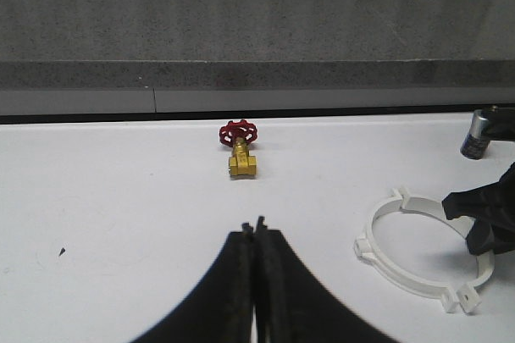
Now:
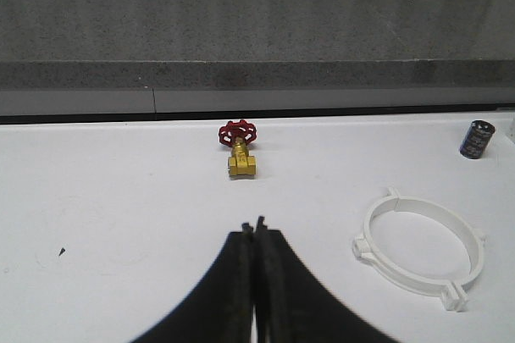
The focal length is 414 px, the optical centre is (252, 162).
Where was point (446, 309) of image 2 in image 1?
[447, 311]
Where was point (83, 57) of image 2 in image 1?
[83, 56]
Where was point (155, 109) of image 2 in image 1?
[155, 109]
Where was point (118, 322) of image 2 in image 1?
[118, 322]
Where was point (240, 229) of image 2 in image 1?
[241, 229]
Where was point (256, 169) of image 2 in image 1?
[256, 169]
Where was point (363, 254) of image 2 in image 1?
[364, 254]
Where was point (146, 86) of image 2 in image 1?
[146, 86]
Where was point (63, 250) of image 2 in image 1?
[63, 250]
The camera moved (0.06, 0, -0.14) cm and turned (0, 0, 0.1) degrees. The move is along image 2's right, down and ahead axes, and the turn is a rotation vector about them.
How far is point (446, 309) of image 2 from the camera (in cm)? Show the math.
Match in image 1: (447, 311)
Lens distortion: small
With the camera's turn undone = (447, 311) rotated by (0, 0, -0.1) degrees = (447, 311)
Disparity in y = 311 - 309 = 2 px, too small to triangulate
Depth ~ 40.1 cm
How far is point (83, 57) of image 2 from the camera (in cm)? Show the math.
Match in image 1: (83, 56)
Lens distortion: small
With the camera's turn undone = (83, 56) rotated by (0, 0, -0.1) degrees = (83, 56)
Disparity in y = 56 - 57 = -1 px, too small to triangulate
Depth ~ 54.8 cm
